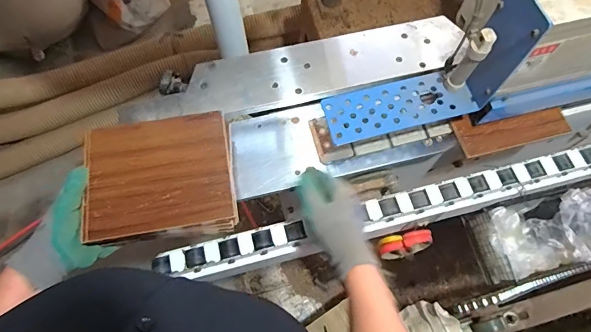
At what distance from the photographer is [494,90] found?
1.761 ft

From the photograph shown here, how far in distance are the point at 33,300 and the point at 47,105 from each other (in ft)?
4.806

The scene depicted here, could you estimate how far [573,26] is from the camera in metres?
0.435

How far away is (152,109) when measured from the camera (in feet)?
2.058

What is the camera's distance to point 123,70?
1611 mm

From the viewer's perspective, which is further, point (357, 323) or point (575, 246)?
point (575, 246)

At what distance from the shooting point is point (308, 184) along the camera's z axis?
20.35 inches

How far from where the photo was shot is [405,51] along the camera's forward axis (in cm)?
67.3

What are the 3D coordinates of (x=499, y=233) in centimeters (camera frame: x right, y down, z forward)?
(34.0, 11.2, 64.7)

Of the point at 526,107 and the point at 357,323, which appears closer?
the point at 357,323

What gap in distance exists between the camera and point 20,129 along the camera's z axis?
1495 millimetres

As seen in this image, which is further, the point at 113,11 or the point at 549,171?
the point at 113,11

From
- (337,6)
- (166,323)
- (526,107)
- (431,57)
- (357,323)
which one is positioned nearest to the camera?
(166,323)

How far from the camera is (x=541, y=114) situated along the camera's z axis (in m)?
0.639

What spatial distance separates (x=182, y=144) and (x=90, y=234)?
161mm

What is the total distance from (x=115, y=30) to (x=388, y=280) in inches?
67.06

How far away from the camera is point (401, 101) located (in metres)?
0.593

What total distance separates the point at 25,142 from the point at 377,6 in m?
1.414

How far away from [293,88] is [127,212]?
321 mm

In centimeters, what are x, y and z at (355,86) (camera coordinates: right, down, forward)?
(10.0, -13.2, 64.6)

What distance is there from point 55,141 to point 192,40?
699mm

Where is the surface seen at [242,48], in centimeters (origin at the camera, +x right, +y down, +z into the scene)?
(-10.3, -22.8, 75.4)

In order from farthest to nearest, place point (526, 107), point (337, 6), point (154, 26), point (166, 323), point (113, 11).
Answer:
point (154, 26) → point (113, 11) → point (337, 6) → point (526, 107) → point (166, 323)
